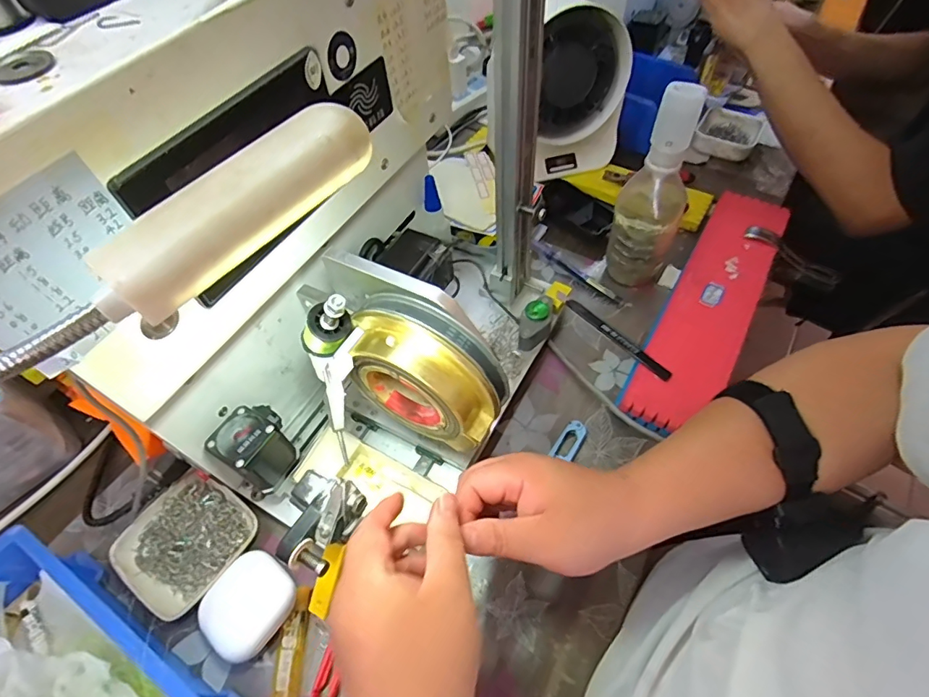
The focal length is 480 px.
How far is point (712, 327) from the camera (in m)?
0.509
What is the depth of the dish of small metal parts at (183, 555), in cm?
41.4
